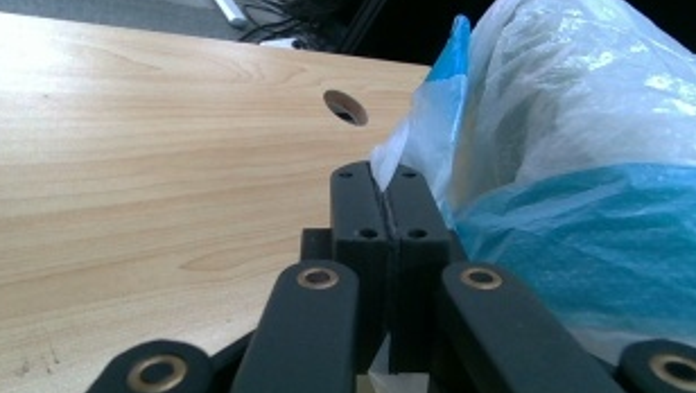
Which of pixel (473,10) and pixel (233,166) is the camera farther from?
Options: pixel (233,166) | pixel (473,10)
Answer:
pixel (473,10)
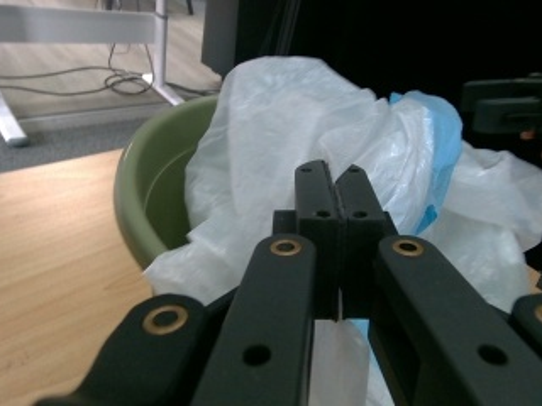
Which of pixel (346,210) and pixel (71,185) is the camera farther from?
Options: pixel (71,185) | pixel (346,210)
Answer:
pixel (71,185)
